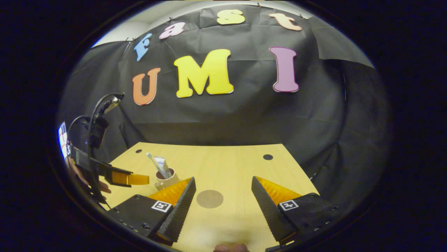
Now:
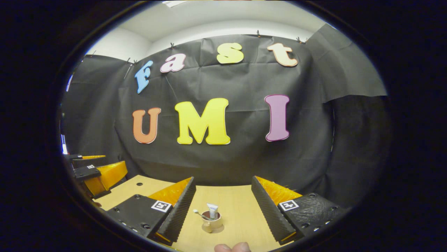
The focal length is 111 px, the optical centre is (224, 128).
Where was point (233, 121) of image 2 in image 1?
[236, 70]
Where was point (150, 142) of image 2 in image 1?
[149, 102]
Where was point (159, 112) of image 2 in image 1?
[158, 71]
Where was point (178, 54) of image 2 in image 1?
[177, 23]
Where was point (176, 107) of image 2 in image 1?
[175, 63]
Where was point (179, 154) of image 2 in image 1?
[179, 109]
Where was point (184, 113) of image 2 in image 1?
[183, 67]
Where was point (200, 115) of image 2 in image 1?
[200, 66]
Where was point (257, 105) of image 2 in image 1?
[261, 56]
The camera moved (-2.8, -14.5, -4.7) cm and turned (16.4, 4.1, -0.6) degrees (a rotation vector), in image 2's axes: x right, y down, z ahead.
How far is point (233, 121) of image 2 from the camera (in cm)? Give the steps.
Same point in image 1: (236, 70)
Lens distortion: too large to triangulate
Depth by eye ≈ 66.5 cm
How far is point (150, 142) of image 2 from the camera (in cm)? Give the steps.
Same point in image 1: (149, 102)
Lens distortion: too large to triangulate
Depth by eye ≈ 69.4 cm
